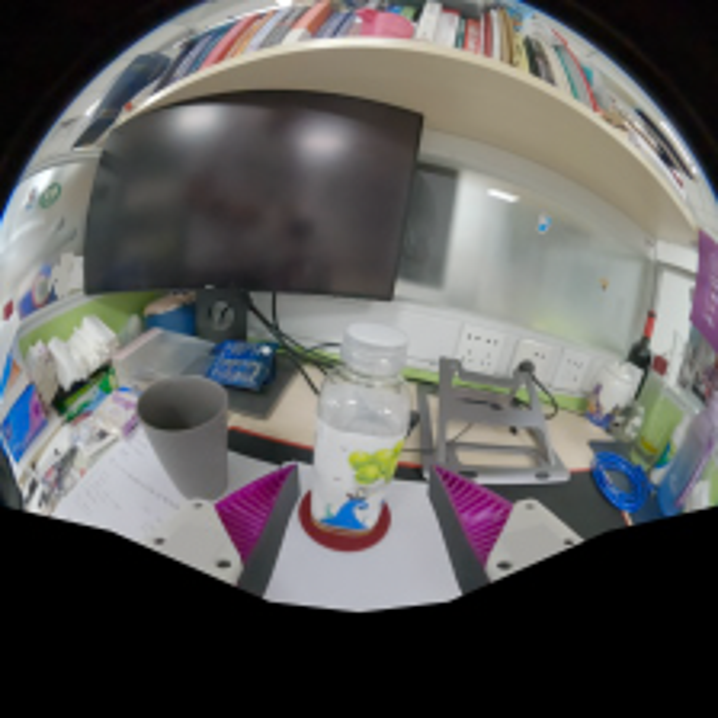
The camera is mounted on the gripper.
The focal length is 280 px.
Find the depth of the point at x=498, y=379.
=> around 0.427m
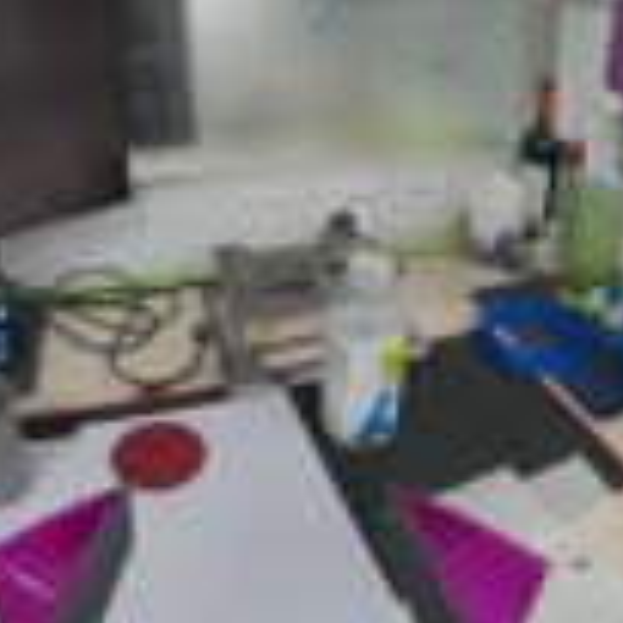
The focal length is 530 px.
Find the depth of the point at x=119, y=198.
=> around 0.587m
